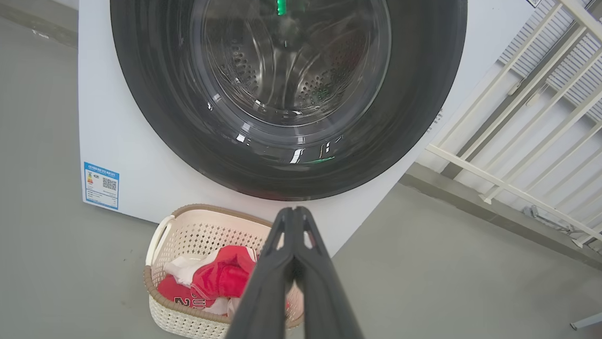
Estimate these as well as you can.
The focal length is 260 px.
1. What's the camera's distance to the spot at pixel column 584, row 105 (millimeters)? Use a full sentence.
The camera is separated from the spot at pixel column 584, row 105 by 1453 mm.
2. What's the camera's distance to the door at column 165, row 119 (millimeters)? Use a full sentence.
The camera is separated from the door at column 165, row 119 by 422 mm.
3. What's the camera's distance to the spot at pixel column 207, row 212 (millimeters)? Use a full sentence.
The camera is separated from the spot at pixel column 207, row 212 by 547 mm.
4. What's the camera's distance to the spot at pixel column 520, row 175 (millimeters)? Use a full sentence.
The camera is separated from the spot at pixel column 520, row 175 by 1761 mm.
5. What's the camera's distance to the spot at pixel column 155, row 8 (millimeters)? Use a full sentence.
The camera is separated from the spot at pixel column 155, row 8 by 358 mm.
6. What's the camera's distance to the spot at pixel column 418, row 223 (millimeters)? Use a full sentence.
The camera is separated from the spot at pixel column 418, row 223 by 1257 mm.
